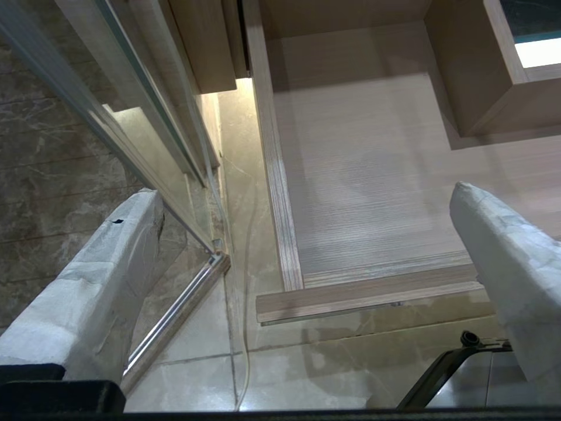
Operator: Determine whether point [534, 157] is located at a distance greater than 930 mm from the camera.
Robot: no
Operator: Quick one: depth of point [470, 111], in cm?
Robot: I'd say 48.2 cm.
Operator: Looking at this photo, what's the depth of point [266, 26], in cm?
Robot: Roughly 51.0 cm from the viewpoint.
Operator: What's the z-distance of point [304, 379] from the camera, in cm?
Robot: 62.7 cm, roughly.
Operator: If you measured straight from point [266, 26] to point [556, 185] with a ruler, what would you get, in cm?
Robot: About 43.6 cm, straight-line.
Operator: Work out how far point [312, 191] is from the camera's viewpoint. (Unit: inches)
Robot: Its depth is about 19.3 in.
